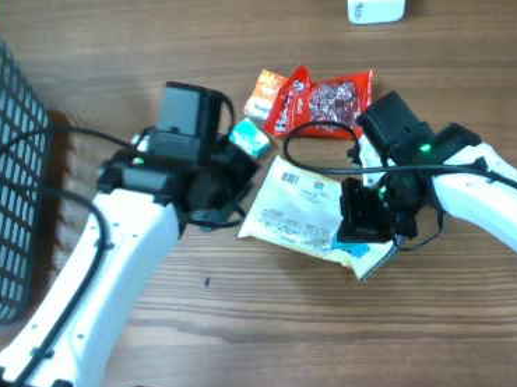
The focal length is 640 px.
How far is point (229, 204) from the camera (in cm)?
72.9
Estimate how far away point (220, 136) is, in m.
0.730
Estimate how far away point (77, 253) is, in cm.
49.1
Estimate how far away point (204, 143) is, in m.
0.633
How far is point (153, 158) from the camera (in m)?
0.563
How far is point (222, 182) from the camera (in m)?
0.689
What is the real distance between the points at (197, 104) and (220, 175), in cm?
10.2
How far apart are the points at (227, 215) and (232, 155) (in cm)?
7.2
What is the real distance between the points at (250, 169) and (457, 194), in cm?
25.2
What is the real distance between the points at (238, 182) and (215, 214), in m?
0.046
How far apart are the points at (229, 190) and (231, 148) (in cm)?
5.0
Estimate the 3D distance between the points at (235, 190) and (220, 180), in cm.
4.8
